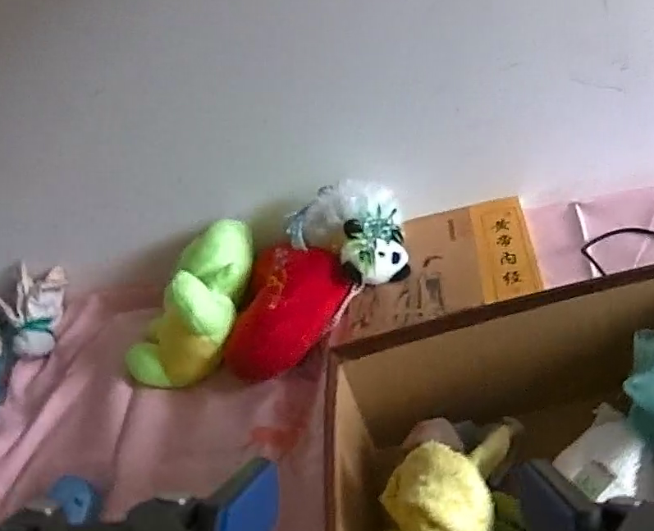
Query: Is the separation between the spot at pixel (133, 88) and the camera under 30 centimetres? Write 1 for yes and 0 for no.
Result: 0
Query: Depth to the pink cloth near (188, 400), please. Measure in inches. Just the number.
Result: 22.6
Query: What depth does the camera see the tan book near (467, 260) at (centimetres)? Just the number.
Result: 57.7
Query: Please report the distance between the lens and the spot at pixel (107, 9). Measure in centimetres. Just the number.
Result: 54.6
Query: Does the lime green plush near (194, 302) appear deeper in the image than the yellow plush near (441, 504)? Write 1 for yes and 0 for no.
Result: 1
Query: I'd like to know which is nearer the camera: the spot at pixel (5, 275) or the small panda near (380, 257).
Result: small panda near (380, 257)
